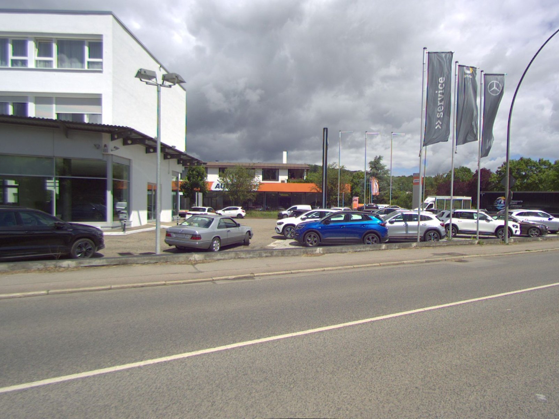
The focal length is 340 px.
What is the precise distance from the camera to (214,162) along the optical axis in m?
50.8

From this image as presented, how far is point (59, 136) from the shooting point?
59.6 ft

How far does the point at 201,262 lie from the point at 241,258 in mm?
1224

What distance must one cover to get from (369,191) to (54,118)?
67.5 meters

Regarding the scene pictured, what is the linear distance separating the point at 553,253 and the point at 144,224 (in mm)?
20326

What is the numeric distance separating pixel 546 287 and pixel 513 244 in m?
10.1

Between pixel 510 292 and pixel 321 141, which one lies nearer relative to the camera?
pixel 510 292

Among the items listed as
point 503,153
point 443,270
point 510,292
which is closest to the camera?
point 510,292

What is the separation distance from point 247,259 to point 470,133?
1377 cm

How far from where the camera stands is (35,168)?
1817 centimetres

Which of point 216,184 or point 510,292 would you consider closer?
point 510,292

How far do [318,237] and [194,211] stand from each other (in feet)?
45.0

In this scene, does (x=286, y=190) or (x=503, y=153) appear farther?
(x=286, y=190)

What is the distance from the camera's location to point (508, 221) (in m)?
18.9

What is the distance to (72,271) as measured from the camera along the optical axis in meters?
7.92

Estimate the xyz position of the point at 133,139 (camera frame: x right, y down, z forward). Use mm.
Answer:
(-8199, -3808, 20090)

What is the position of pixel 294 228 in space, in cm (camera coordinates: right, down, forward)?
(70, 86, 1575)

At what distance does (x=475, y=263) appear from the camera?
32.9ft

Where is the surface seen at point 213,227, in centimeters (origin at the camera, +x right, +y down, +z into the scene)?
(-258, 67, 1378)

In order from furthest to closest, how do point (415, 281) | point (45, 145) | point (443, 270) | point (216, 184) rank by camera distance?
point (216, 184), point (45, 145), point (443, 270), point (415, 281)

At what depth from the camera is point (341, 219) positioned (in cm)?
1532

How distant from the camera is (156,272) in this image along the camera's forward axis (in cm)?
796

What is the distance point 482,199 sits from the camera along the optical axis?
3451 cm
